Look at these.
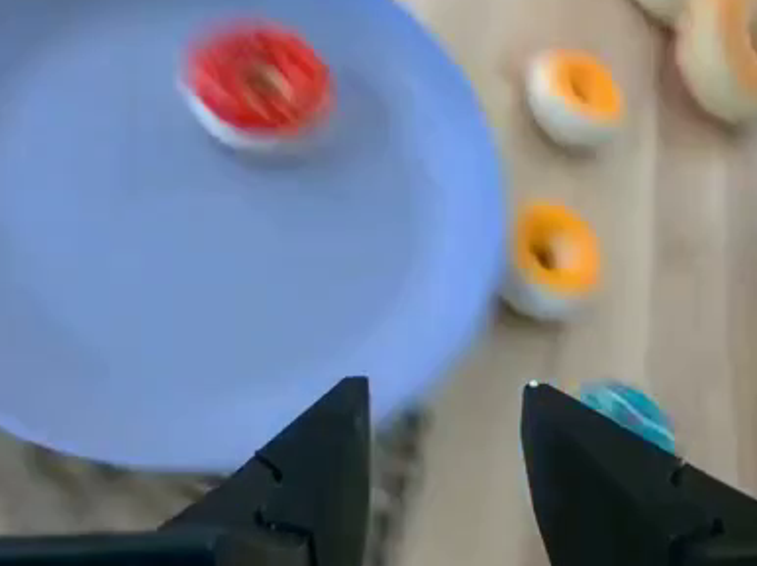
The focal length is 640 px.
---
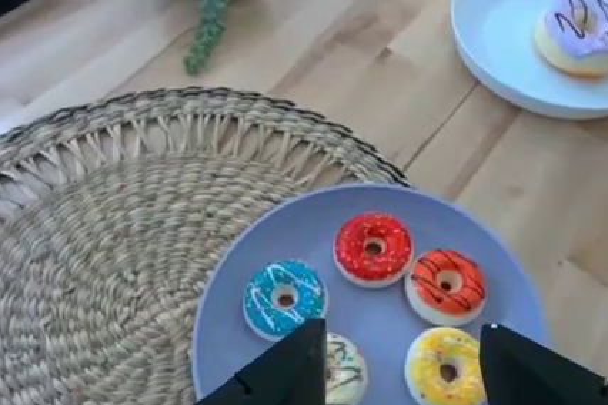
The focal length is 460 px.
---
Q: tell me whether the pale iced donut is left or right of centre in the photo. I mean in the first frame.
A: right
